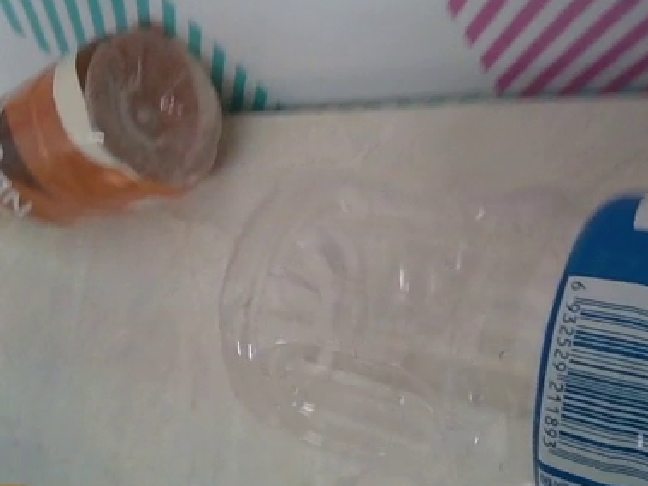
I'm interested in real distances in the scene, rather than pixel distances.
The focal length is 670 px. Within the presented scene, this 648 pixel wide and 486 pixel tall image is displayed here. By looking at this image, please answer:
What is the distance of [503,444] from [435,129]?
3.80 inches

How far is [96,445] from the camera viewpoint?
23.9cm

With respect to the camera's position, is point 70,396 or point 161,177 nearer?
point 161,177

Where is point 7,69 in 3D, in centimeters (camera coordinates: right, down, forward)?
(-14.0, -7.6, 30.1)

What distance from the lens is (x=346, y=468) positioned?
183mm

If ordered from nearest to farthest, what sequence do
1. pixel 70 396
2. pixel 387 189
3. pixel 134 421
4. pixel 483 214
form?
1. pixel 483 214
2. pixel 387 189
3. pixel 134 421
4. pixel 70 396

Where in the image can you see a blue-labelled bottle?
(399, 332)

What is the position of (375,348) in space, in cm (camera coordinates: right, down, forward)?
(1.5, 3.0, 19.1)

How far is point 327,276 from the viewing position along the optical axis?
21.0 centimetres

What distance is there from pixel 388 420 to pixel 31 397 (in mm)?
162

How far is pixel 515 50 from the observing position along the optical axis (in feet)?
0.61

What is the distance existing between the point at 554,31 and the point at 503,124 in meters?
0.03

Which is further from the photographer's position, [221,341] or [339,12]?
[221,341]

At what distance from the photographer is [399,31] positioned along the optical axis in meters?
0.20

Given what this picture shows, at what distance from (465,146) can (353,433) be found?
0.294 feet

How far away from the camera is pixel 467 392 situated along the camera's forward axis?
17.1 centimetres

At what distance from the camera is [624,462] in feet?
0.30

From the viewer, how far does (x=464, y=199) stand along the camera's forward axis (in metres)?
0.19
